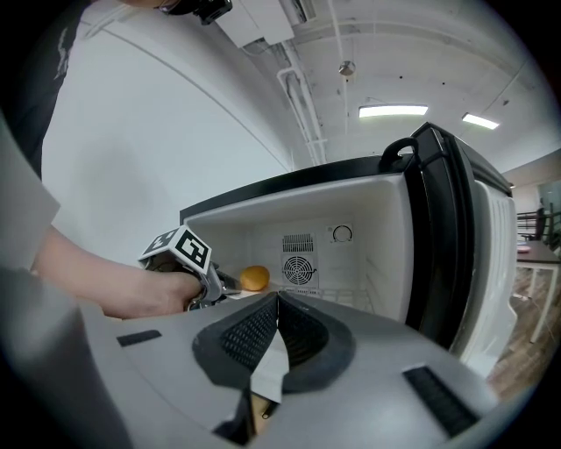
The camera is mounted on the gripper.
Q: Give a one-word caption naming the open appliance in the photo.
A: Refrigerator
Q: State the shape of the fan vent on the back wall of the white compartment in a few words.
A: Circular, with a slotted grille
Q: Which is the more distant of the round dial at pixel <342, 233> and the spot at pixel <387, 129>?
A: the spot at pixel <387, 129>
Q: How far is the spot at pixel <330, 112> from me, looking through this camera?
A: approximately 2055 mm
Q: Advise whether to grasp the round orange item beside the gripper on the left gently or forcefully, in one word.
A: Gently
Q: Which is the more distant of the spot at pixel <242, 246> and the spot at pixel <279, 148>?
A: the spot at pixel <279, 148>
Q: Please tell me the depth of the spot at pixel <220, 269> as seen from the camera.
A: approximately 310 mm
